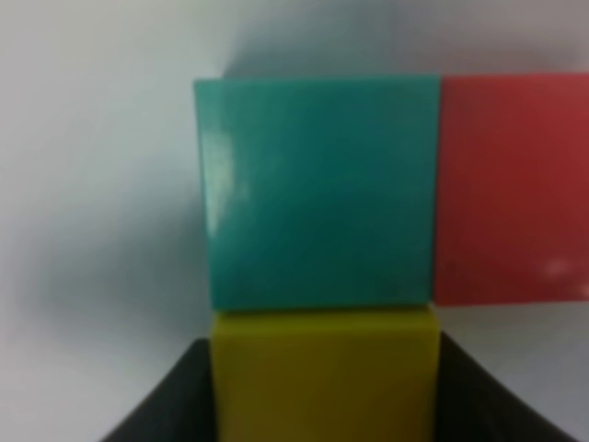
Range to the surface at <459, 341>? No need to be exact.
148 mm.
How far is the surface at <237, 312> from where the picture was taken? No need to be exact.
110 mm.
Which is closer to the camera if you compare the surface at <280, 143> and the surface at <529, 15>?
The surface at <280, 143>.
